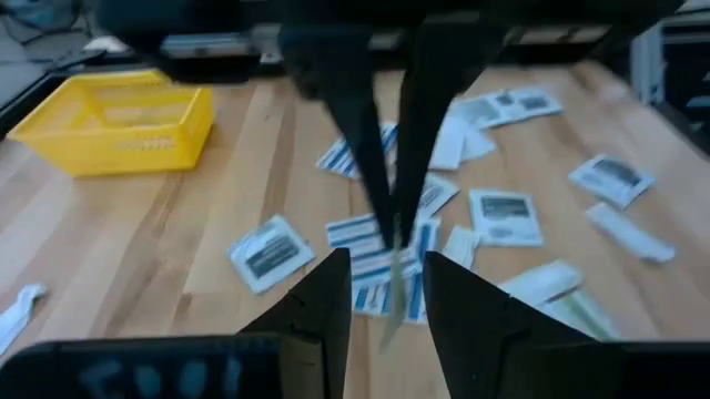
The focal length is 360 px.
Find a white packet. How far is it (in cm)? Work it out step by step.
Location: (270, 253)
Edges: (240, 274), (298, 234)
Size in pixels = sqrt((298 - 240)^2 + (274 - 234)^2) = 70 px
Real size: about 5.1 cm
Depth = focal length * real size / size in pixels = 360 * 5.1 / 70 = 26.2 cm
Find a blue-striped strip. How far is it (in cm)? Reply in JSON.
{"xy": [415, 303], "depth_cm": 23.7}
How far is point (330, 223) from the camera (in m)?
0.29
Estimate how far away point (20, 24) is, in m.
2.77
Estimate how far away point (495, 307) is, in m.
0.07
